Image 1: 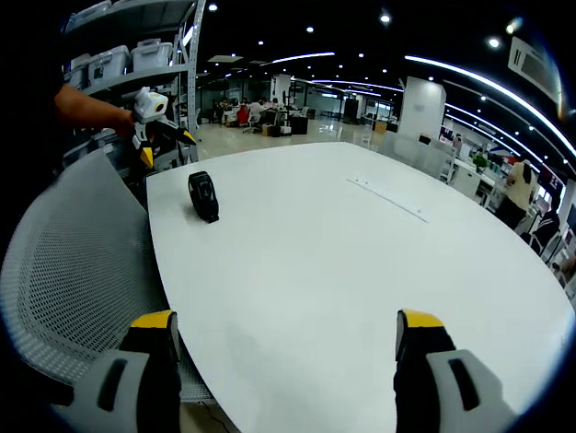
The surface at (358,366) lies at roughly 16.4 cm from the camera.
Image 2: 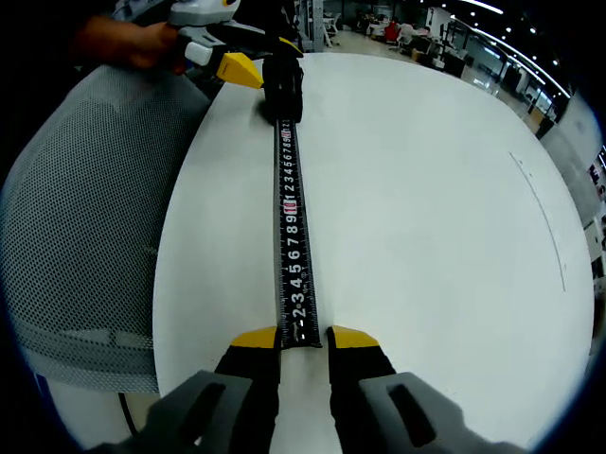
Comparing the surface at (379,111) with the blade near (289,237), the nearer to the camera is the blade near (289,237).
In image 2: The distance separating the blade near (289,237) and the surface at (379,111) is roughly 23.6 cm.
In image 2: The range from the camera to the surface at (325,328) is 12.7 cm.
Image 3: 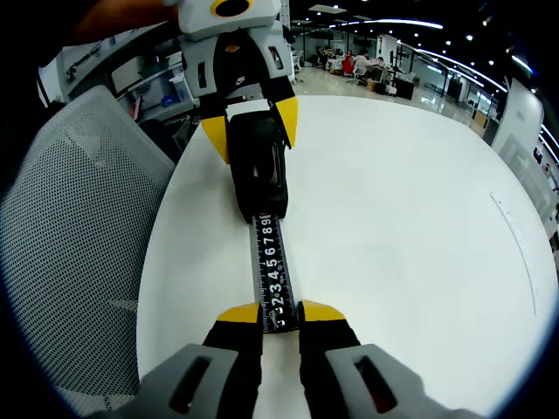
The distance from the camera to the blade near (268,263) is 13.5 cm.
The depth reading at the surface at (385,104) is 43.1 cm.
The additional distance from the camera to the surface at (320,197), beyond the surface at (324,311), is 10.2 cm.
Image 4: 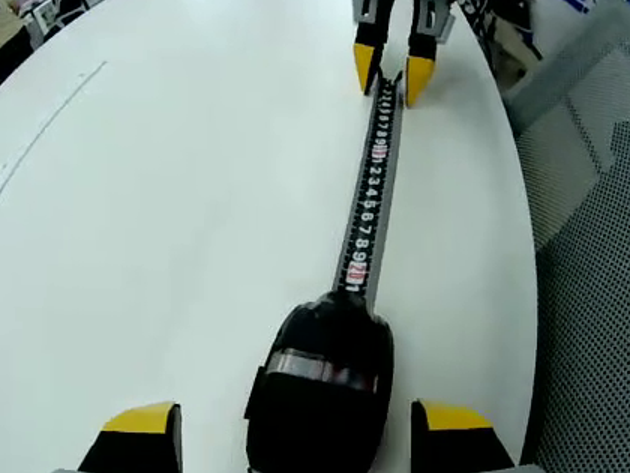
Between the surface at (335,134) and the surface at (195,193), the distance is 12.4 cm.
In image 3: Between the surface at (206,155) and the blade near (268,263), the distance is 21.1 cm.
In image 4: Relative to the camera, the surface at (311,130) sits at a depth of 26.1 cm.
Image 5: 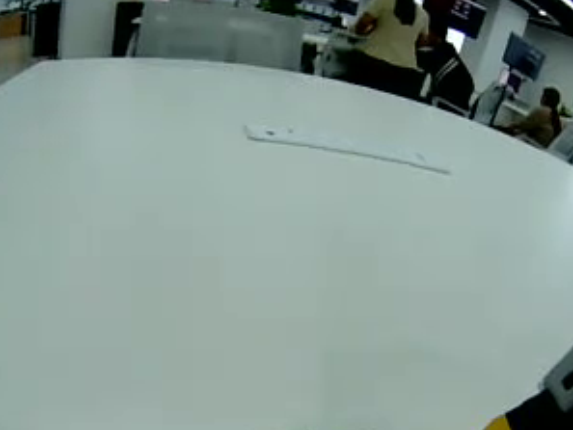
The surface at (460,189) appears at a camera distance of 46.2 cm.
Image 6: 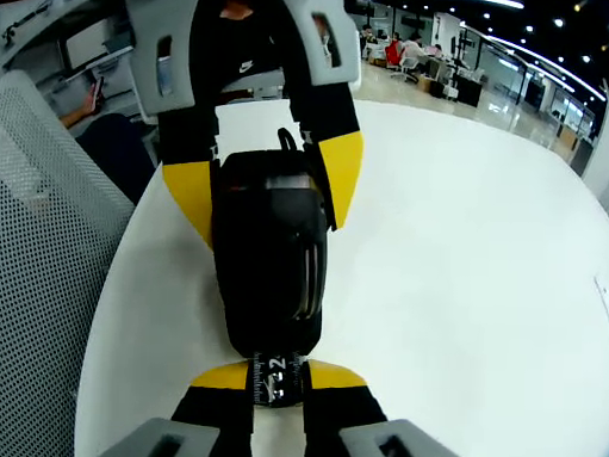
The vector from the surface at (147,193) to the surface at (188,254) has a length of 10.8 cm.
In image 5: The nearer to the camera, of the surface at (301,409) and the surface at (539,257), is the surface at (301,409).
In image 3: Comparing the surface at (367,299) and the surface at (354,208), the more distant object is the surface at (354,208).
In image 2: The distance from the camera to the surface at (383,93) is 26.8 cm.
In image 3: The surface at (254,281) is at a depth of 13.9 cm.
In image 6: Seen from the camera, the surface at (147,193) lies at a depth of 22.2 cm.
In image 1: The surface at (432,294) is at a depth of 24.6 cm.
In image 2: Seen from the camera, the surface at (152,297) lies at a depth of 15.2 cm.
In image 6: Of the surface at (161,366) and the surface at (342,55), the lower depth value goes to the surface at (342,55).
